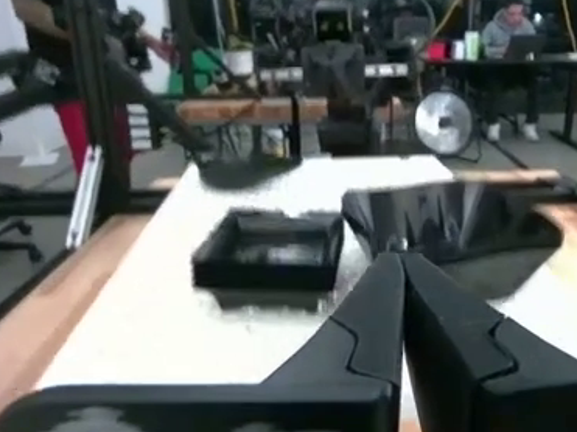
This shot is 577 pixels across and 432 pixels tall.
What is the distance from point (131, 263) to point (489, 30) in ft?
13.686

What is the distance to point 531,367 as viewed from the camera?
0.059m

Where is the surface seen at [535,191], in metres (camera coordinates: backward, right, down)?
(-0.756, 0.391, -0.038)

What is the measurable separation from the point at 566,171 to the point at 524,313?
3714mm

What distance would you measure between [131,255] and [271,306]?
4.28 inches

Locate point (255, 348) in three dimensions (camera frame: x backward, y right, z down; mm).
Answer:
(-212, -12, 53)

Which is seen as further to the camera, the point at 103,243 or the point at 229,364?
the point at 103,243

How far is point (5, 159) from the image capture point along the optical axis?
3.881 meters

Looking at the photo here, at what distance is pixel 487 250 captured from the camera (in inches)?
7.90

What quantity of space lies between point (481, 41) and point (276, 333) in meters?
4.128

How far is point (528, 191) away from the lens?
2.492ft

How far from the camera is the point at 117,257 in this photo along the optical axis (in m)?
0.664

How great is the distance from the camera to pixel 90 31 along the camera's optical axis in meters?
0.708

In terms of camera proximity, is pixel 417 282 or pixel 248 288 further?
pixel 248 288

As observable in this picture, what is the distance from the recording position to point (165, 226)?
0.342 m

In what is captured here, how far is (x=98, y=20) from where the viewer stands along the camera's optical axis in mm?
707

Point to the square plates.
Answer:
[269,247]

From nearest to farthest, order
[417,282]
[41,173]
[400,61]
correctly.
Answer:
1. [417,282]
2. [400,61]
3. [41,173]
